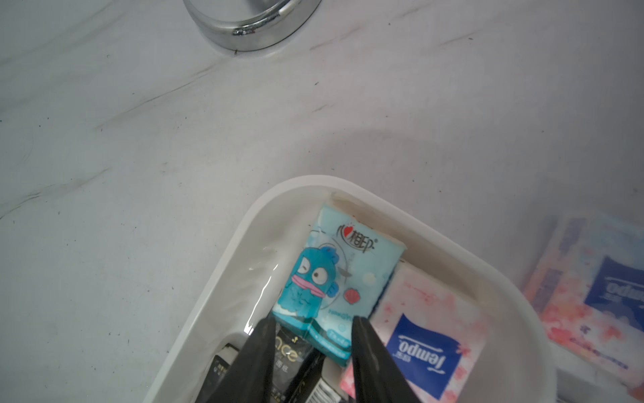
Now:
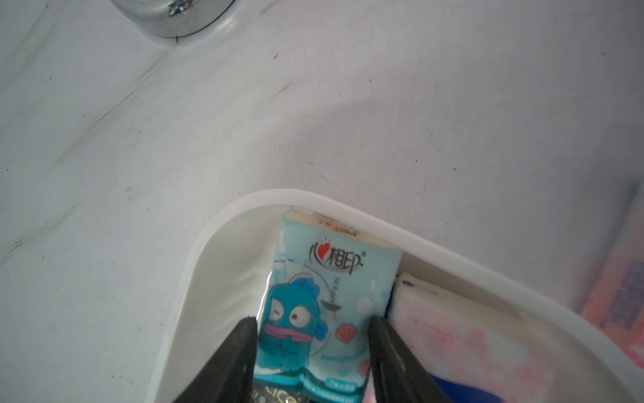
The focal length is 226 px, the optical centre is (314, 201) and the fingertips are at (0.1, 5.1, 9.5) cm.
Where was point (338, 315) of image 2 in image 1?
[348, 281]
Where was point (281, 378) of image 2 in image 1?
[294, 321]
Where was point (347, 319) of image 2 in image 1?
[354, 285]
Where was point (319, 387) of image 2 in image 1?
[321, 336]
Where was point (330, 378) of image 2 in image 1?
[331, 330]
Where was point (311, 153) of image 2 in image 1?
[334, 161]
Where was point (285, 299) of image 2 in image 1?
[313, 259]
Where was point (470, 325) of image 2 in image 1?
[446, 292]
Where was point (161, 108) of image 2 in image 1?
[210, 102]
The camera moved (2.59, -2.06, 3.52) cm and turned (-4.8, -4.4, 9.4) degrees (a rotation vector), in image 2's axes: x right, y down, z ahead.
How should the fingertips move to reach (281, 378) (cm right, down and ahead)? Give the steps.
In image 1: (294, 321)
Lens distortion: small
With the camera's turn undone = (294, 321) rotated by (4.8, 4.4, -9.4) degrees = (329, 298)
Shift in y = 298 − 378 = -80 px
Pixels from centre = 298 − 201 = 97 px
Depth = (focal length × move down − pixels from centre × move ahead) ÷ shift = (226 × (-2.06) − 97 × 3.52) ÷ (-80) = (-465.56 − 341.44) ÷ (-80) = -807 ÷ (-80) = 10.1 cm
Right of the camera ≈ -1.5 cm
Down from the camera ≈ 7.4 cm
From the fingertips = (right, down, depth) − fingertips = (-1.5, 7.4, 10.1) − (0.1, 5.1, 9.5) = (-1.6, 2.3, 0.6) cm
Between the fingers? no
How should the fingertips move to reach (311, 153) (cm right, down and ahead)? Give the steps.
In image 1: (334, 161)
Lens distortion: small
With the camera's turn undone = (334, 161) rotated by (4.8, 4.4, -9.4) degrees = (344, 136)
Shift in x = 344 − 311 = 33 px
Pixels from centre = 344 − 314 = 30 px
Depth = (focal length × move right − pixels from centre × move ahead) ÷ shift = (226 × 2.59 − 30 × 3.52) ÷ 33 = (585.34 − 105.6) ÷ 33 = 479.74 ÷ 33 = 14.5 cm
Right of the camera ≈ -0.2 cm
Down from the camera ≈ -2.9 cm
From the fingertips = (right, down, depth) − fingertips = (-0.2, -2.9, 14.5) − (0.1, 5.1, 9.5) = (-0.3, -8.0, 5.0) cm
Between the fingers? no
